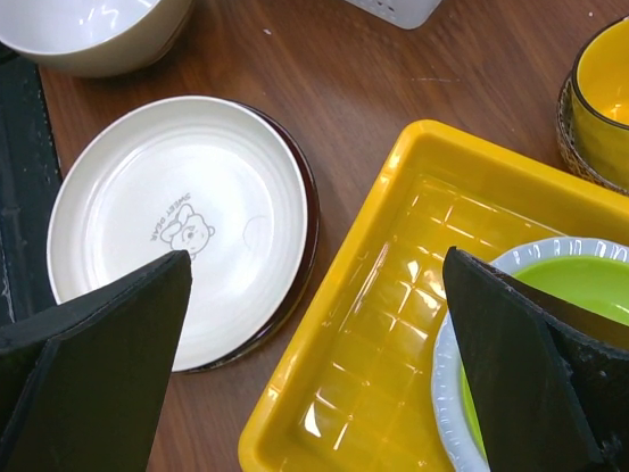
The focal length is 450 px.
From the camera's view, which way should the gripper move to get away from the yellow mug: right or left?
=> left
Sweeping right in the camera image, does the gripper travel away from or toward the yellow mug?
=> toward
